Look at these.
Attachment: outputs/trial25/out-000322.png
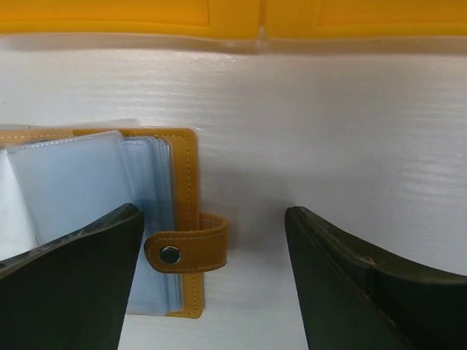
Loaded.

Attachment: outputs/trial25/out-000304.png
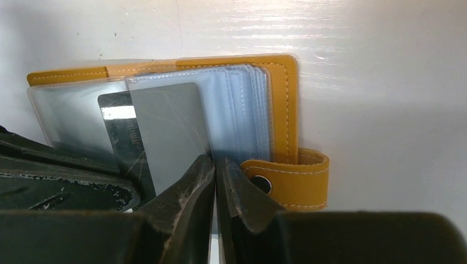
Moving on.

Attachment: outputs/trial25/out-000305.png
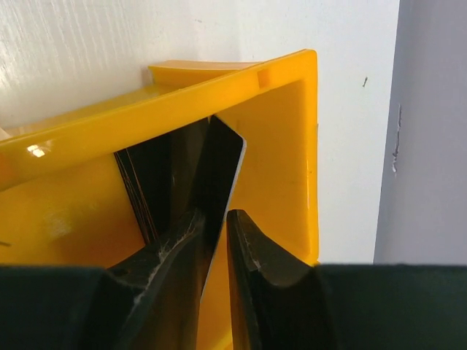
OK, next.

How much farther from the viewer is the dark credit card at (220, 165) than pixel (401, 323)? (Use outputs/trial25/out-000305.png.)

Approximately 102 mm

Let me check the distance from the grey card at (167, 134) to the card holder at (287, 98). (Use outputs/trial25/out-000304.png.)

Approximately 66 mm

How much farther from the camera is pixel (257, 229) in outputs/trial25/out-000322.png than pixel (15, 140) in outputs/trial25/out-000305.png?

93 mm

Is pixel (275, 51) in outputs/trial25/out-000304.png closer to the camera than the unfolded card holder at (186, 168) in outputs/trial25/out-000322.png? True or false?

True

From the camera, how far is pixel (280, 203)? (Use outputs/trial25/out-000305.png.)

Approximately 167 mm

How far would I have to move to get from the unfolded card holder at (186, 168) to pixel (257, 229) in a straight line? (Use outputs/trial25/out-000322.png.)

Approximately 47 mm

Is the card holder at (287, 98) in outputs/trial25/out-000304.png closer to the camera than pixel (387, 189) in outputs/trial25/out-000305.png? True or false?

True

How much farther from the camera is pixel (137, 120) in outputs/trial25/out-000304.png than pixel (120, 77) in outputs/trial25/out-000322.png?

23 mm

